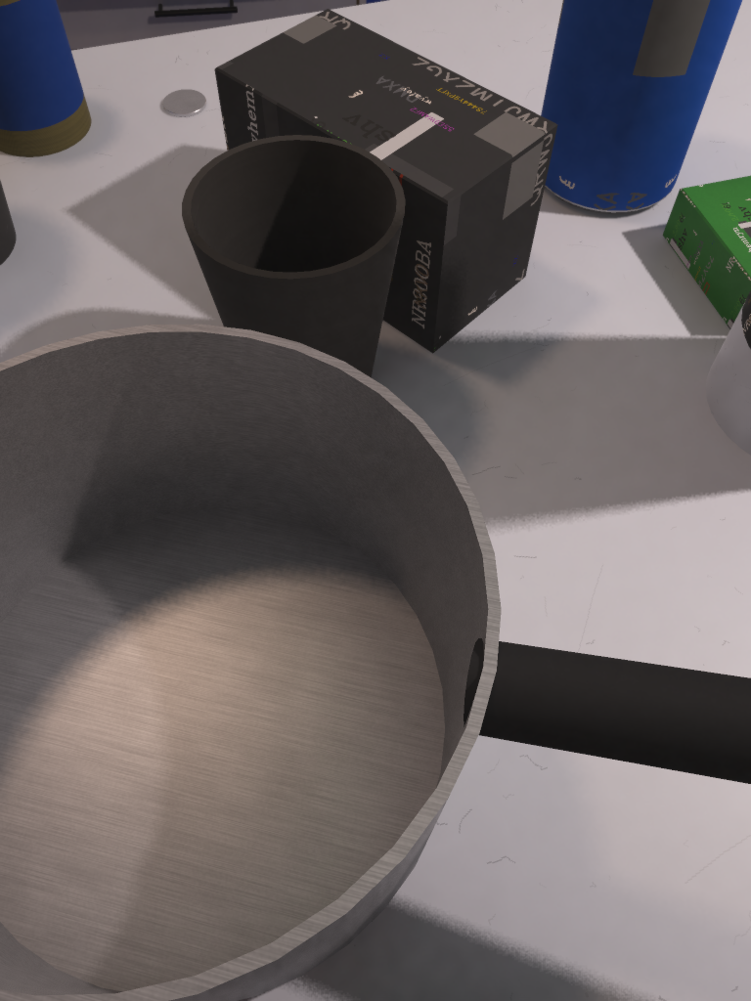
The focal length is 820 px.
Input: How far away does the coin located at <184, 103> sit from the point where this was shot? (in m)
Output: The coin located at <184, 103> appears at a camera distance of 0.458 metres.
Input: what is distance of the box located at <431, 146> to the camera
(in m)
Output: Seen from the camera, the box located at <431, 146> lies at a depth of 0.312 metres.
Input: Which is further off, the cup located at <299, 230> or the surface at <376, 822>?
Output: Out of the cup located at <299, 230> and the surface at <376, 822>, the one further from the camera is the cup located at <299, 230>.
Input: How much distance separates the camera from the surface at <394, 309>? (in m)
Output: The surface at <394, 309> appears at a camera distance of 0.359 metres.
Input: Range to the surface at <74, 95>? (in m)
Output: The camera depth at the surface at <74, 95> is 0.426 metres.
